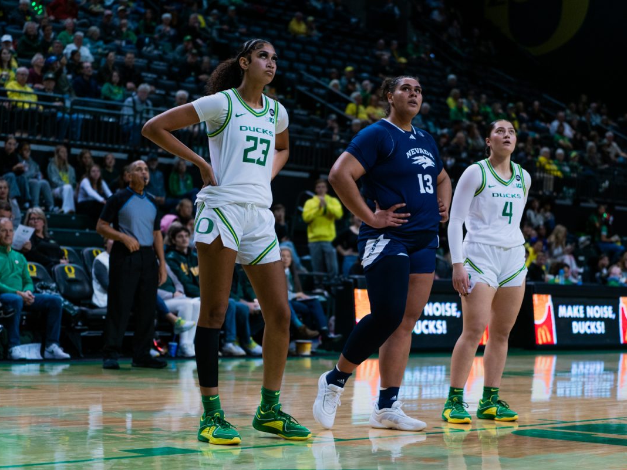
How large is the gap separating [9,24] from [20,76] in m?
3.05

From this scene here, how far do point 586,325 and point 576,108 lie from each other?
15.1 m

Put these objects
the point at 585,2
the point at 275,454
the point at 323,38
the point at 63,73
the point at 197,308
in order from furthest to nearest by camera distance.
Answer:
the point at 585,2, the point at 323,38, the point at 63,73, the point at 197,308, the point at 275,454

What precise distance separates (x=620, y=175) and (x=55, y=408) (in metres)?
19.1

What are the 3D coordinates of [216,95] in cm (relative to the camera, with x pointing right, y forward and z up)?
(-49, 456, 70)

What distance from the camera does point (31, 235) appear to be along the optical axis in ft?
34.2

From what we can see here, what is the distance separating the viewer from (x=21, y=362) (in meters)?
9.15

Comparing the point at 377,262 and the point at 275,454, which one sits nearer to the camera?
the point at 275,454

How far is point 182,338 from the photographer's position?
34.6 ft

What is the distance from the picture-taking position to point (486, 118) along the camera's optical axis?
22855 mm

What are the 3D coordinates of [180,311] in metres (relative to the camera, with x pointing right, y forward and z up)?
(-1.55, 10.61, -0.90)

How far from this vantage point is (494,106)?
23.6 meters

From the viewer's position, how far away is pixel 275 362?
4.65 meters

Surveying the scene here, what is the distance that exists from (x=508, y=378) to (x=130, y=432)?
5.01 m

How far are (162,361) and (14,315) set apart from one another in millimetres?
1665

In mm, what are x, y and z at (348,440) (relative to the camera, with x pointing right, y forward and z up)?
(178, 4636, -1051)

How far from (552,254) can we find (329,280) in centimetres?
577

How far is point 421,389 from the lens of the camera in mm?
7566

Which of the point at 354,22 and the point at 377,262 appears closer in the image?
the point at 377,262

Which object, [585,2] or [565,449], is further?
[585,2]

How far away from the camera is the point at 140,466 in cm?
378

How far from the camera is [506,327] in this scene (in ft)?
18.6

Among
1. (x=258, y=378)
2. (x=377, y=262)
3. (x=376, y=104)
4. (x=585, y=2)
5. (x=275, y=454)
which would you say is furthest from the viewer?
(x=585, y=2)
